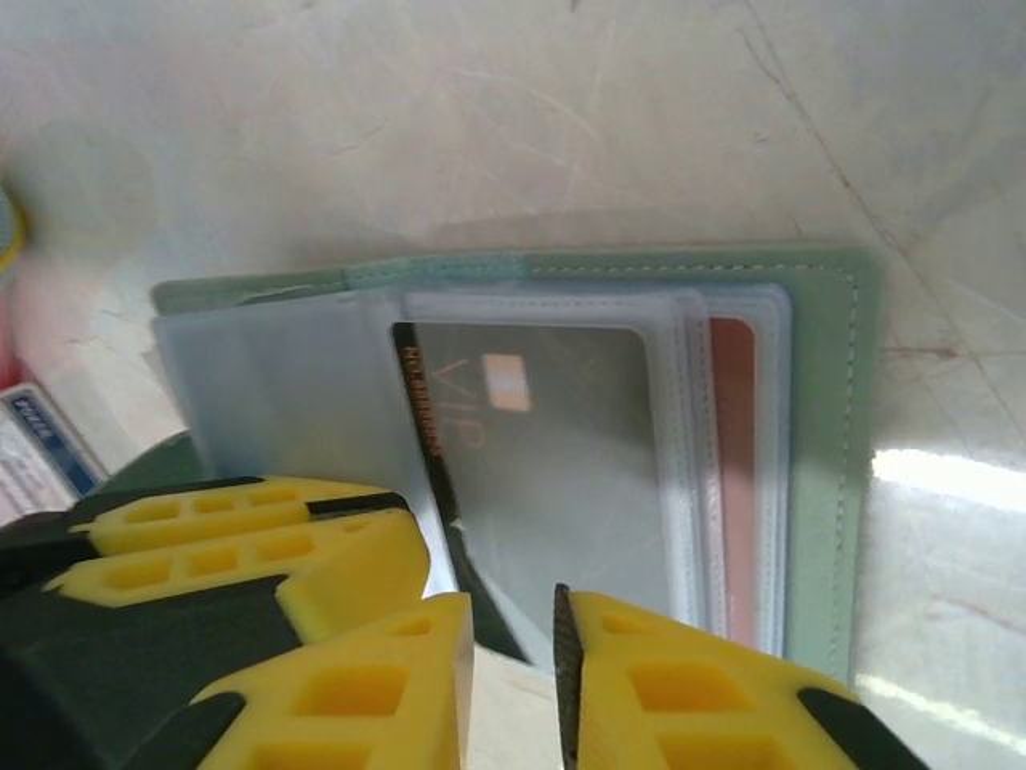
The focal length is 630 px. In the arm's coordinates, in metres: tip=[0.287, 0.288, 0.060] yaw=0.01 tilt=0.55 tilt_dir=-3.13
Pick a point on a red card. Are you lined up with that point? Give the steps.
Red card: at (733, 466)
Where the gripper would land: (602, 511)
Gap right in the image ≈ 0.021 m
Gap up in the image ≈ 0.014 m
Image right, in the arm's axes = (cos(yaw), sin(yaw)) = (cos(0.01), sin(0.01)) = (1.000, 0.010)
Image up, in the arm's axes = (-sin(yaw), cos(yaw)) = (-0.010, 1.000)
Move = gap right × image right + gap up × image up = 0.021 × (1.000, 0.010) + 0.014 × (-0.010, 1.000) = (0.021, 0.014) m
Goal = tip + move = (0.287, 0.288) + (0.021, 0.014) = (0.308, 0.302) m
Length of the move = √(0.021² + 0.014²) = 0.025 m
Lined up (within 0.02 m)? 0.025 ≥ 0.02, so no
